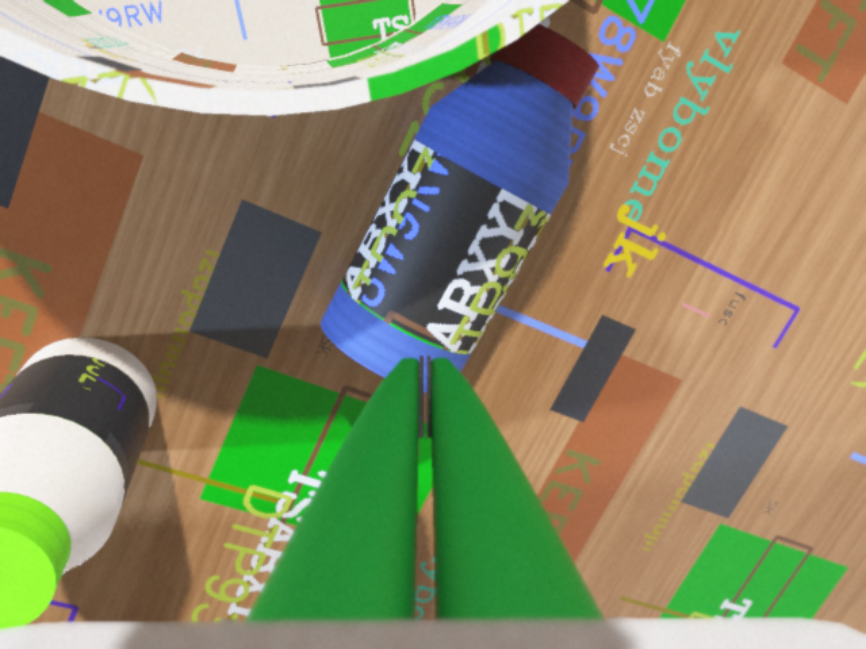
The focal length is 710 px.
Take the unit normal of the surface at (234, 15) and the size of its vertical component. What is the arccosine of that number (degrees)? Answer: 0
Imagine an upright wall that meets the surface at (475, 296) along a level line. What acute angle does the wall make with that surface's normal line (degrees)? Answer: 22
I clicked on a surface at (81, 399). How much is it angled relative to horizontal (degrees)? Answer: 90
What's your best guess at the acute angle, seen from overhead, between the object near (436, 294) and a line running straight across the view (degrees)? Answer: 61
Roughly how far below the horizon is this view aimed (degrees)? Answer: 67
